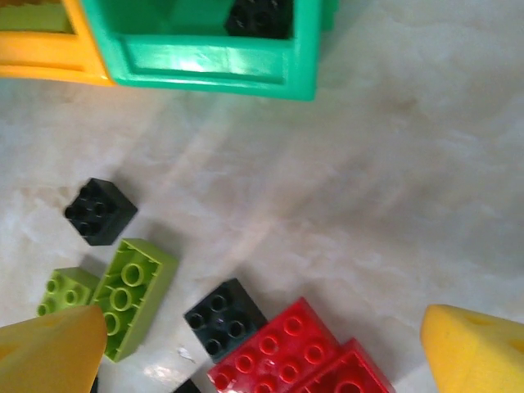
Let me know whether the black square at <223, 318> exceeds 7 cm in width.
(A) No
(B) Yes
A
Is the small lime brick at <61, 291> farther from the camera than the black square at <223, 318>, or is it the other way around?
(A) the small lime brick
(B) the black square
A
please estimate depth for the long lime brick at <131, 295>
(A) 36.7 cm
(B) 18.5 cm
B
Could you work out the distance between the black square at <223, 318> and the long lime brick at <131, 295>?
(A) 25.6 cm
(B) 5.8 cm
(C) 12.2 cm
B
